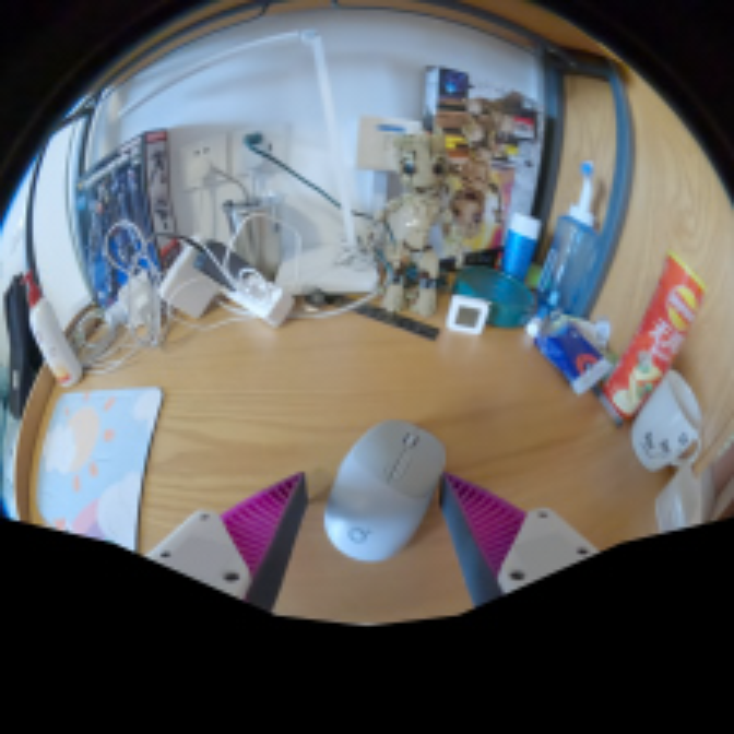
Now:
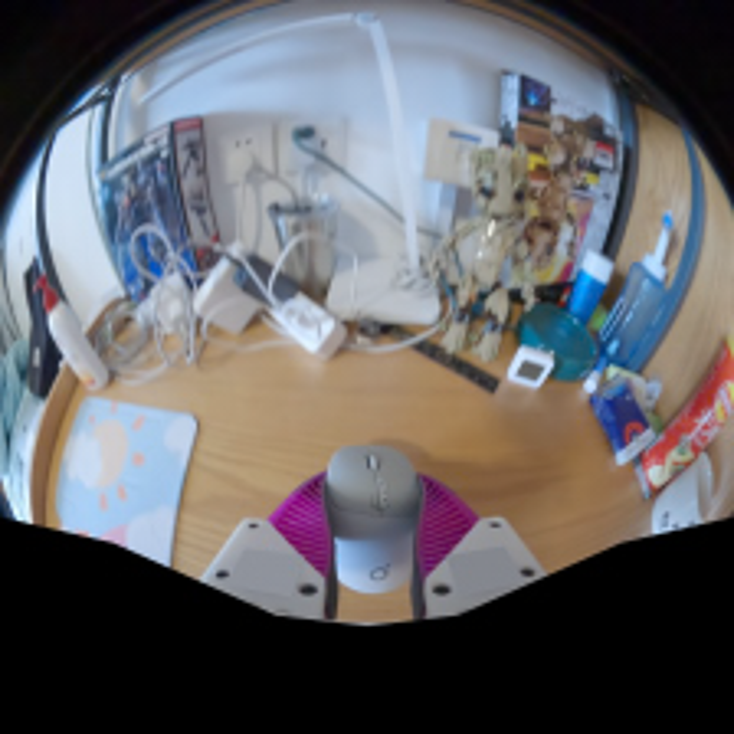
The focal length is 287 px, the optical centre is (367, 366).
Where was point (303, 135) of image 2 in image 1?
[253, 141]
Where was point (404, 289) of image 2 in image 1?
[345, 265]
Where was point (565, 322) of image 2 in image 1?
[501, 280]
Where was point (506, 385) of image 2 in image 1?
[447, 333]
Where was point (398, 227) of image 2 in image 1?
[336, 214]
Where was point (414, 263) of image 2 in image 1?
[352, 242]
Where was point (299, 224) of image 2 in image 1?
[249, 212]
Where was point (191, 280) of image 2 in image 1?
[155, 277]
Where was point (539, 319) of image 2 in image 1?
[473, 278]
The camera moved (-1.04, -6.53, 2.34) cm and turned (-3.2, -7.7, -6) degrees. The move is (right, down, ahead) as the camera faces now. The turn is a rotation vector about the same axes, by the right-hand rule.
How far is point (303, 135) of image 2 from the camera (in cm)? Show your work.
Same point in image 1: (253, 141)
Lens distortion: too large to triangulate
Depth ≈ 27.0 cm
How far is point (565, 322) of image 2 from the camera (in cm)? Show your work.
Same point in image 1: (501, 280)
Lens distortion: too large to triangulate
Depth ≈ 32.1 cm
